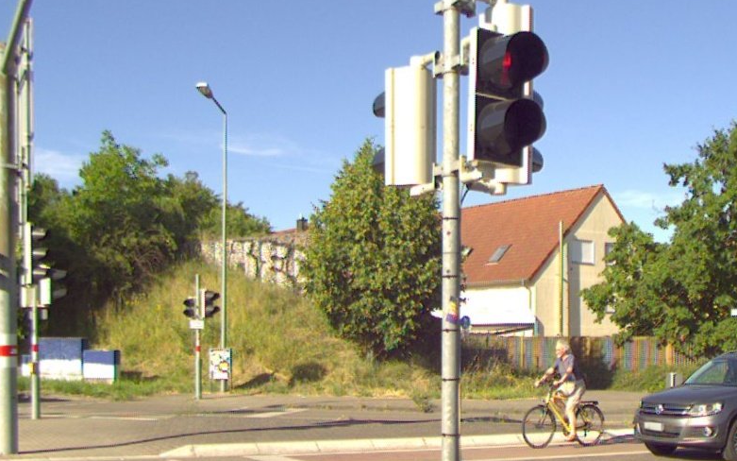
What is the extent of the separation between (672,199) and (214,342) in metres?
16.2

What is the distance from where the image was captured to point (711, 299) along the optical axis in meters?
36.6

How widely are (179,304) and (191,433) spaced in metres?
18.3

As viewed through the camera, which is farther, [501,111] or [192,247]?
[192,247]

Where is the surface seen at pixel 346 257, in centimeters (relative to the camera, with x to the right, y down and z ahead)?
(-66, 85, 2982)

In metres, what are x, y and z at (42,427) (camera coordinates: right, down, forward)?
(-5.72, 3.33, 16.41)

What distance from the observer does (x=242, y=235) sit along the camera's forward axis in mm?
35837

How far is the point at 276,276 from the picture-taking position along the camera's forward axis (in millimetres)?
34199

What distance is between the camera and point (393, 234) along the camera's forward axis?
27.9 metres

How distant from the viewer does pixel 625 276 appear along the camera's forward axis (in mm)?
35846

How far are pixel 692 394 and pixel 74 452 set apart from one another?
8.93 m

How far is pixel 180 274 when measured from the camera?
35650 millimetres

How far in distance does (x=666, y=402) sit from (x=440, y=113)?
10.7m

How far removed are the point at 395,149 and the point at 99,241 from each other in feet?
106

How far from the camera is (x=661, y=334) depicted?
34049mm

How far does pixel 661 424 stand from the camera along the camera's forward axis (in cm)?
1339

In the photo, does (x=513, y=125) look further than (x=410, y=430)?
No

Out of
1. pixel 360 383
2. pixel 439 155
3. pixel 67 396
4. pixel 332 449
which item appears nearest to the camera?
pixel 439 155

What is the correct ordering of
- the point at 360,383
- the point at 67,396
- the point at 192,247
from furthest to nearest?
the point at 192,247 → the point at 360,383 → the point at 67,396

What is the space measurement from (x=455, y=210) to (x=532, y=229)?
52.6m

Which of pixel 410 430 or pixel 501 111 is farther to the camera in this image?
pixel 410 430

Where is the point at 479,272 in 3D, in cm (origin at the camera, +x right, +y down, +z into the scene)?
(672, 240, 5544)

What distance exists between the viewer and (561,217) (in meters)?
54.5
